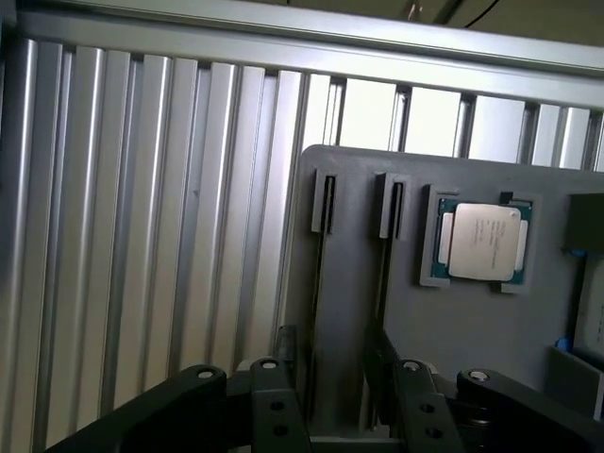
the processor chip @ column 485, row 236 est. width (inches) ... 1.6
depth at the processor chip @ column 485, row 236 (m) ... 0.206
